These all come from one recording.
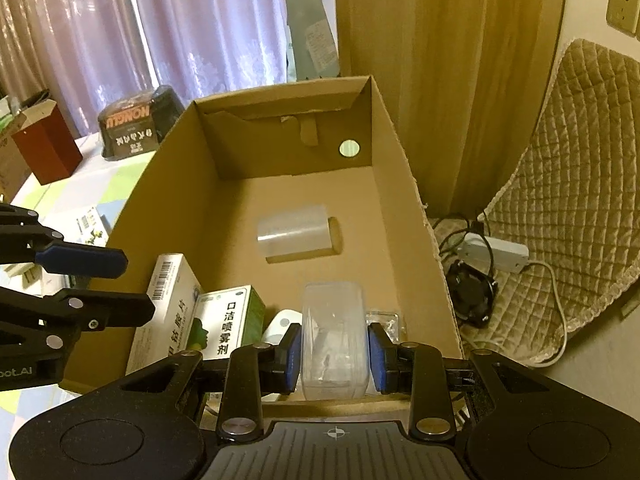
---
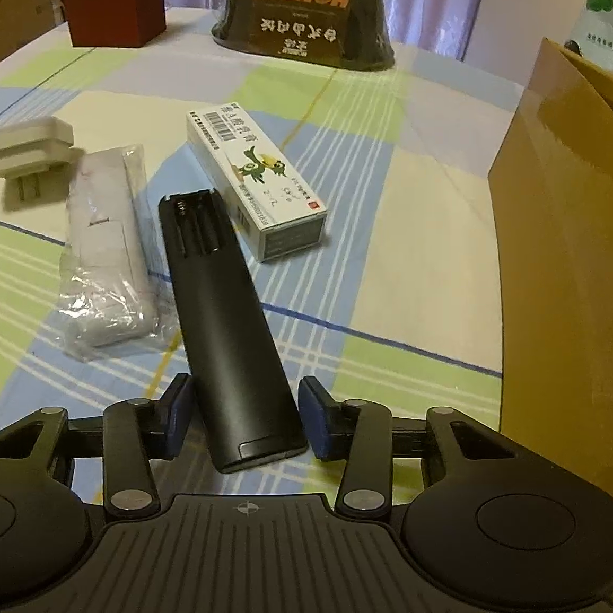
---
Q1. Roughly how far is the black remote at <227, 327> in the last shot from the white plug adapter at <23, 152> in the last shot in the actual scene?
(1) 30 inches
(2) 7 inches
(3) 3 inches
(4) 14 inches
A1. (2) 7 inches

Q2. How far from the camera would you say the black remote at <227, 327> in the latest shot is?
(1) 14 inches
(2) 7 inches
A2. (2) 7 inches

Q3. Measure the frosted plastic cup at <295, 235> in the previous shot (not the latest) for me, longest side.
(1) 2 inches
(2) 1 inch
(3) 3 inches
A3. (3) 3 inches

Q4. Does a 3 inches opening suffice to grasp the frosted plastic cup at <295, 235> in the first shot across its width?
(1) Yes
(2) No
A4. (1) Yes

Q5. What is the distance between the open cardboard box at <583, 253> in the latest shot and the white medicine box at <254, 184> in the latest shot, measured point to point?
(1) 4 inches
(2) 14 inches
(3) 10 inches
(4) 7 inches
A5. (4) 7 inches

